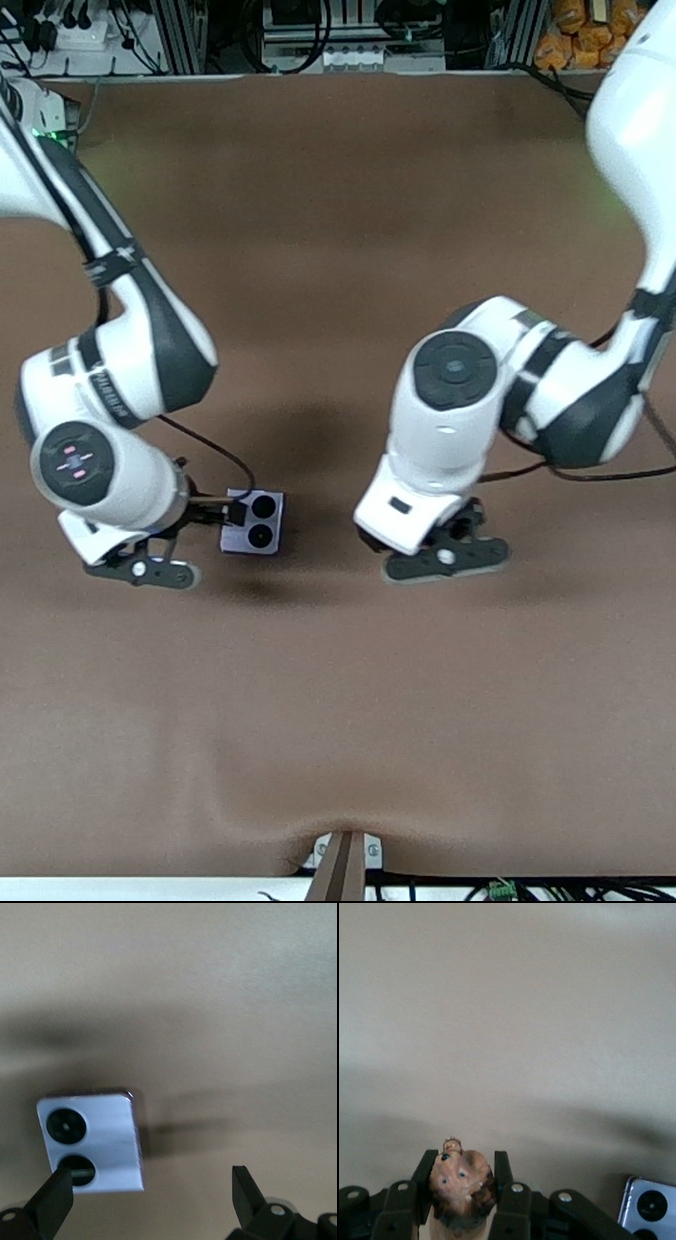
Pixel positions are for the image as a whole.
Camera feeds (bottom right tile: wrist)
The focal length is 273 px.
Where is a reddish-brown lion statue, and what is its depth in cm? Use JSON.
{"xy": [462, 1183], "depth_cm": 12.0}
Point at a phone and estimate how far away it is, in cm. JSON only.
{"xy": [659, 1210], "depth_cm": 27.1}
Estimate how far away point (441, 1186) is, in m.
0.122
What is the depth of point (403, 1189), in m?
0.115
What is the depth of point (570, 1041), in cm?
28.3
